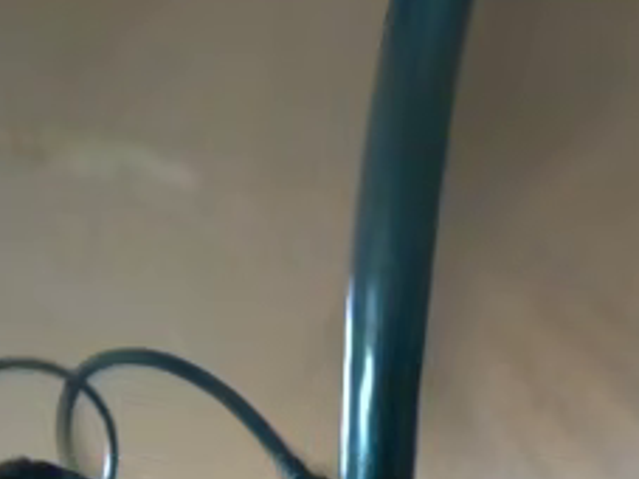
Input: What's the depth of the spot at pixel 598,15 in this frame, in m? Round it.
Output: 0.56m
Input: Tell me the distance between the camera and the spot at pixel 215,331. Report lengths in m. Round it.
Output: 0.98m
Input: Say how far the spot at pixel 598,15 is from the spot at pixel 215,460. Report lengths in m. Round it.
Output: 0.66m
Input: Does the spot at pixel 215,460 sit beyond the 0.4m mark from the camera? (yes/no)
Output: yes
